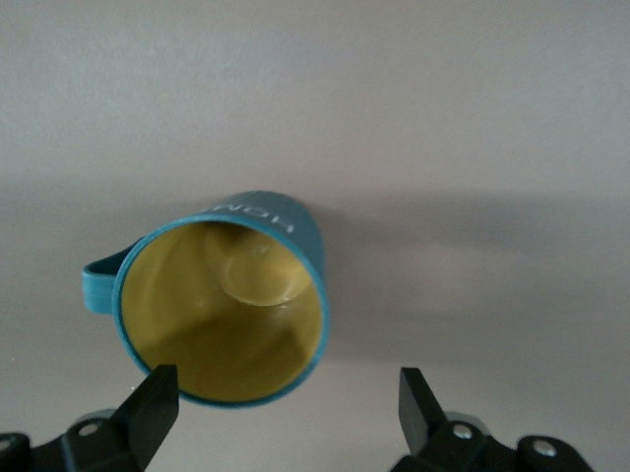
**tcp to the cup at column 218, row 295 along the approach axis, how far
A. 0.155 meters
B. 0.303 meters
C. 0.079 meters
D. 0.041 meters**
C.

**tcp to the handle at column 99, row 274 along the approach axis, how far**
0.008 meters

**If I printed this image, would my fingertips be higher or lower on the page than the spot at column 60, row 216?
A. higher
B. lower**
B.

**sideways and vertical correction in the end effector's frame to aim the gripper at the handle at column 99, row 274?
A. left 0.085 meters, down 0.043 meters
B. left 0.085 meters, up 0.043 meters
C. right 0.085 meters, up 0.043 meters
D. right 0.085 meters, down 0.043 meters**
B.

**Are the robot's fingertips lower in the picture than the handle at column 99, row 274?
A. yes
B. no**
A.

